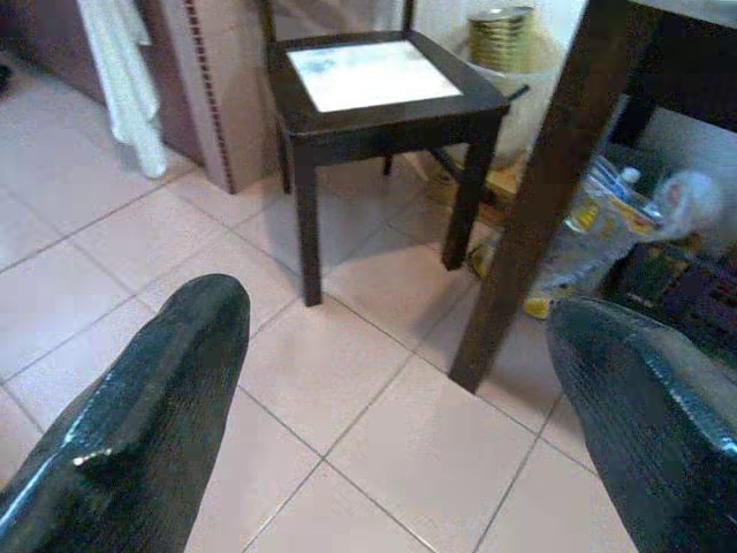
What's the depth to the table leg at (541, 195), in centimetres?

54.0

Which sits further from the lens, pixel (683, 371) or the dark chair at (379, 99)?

dark chair at (379, 99)

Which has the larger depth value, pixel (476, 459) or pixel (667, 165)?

pixel (667, 165)

